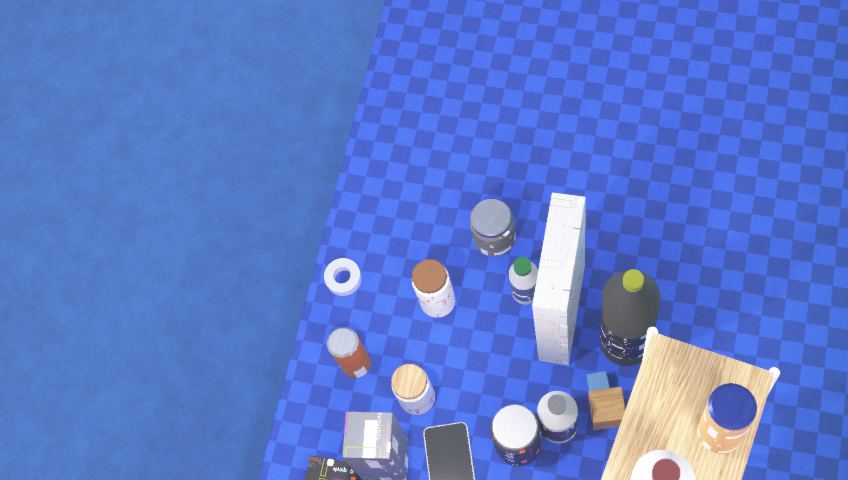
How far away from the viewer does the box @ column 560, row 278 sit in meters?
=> 1.76 m
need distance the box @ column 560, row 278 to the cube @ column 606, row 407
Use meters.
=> 0.28 m
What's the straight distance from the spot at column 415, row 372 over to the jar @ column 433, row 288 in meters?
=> 0.14 m
